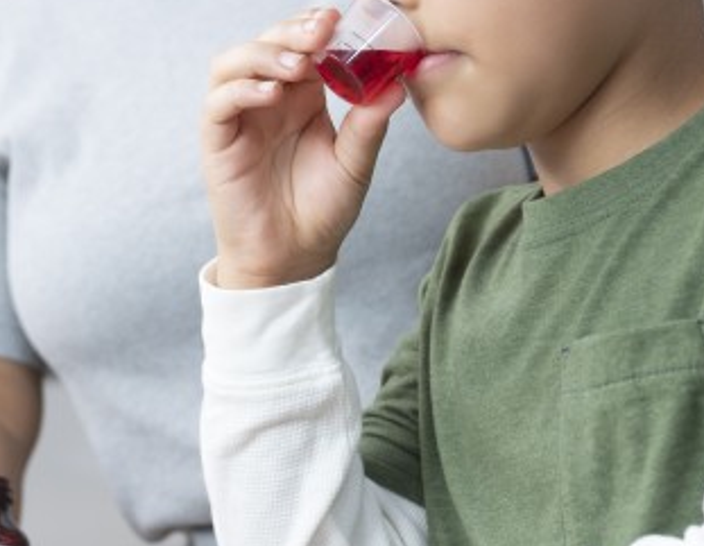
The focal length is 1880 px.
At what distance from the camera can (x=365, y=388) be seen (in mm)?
1232

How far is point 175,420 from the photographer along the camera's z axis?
4.20 ft

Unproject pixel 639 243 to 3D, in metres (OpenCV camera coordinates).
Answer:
(0.12, -0.01, 0.82)

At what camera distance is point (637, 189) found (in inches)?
33.1

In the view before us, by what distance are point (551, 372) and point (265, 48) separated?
20 cm

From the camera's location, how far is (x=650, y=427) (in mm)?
770

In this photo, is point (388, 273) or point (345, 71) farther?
point (388, 273)

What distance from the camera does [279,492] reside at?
2.86 feet

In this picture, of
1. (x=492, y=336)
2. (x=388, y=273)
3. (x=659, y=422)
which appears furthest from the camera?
(x=388, y=273)

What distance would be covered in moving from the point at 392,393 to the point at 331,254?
143mm

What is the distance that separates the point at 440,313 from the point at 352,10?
0.21 metres

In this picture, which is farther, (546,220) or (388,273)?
(388,273)

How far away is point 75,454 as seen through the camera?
135 inches

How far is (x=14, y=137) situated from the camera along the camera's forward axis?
1335mm

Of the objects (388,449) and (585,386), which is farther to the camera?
(388,449)

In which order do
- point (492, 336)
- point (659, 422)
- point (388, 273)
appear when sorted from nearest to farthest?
point (659, 422) → point (492, 336) → point (388, 273)

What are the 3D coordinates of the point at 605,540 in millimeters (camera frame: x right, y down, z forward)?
(103, 109, 789)

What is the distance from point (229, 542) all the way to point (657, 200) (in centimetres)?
25

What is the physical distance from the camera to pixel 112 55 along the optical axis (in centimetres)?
133

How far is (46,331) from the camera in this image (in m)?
1.32

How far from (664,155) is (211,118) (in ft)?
0.70

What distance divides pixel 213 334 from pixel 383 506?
14 centimetres

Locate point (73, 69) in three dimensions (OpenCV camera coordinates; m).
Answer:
(-0.20, -0.15, 1.33)
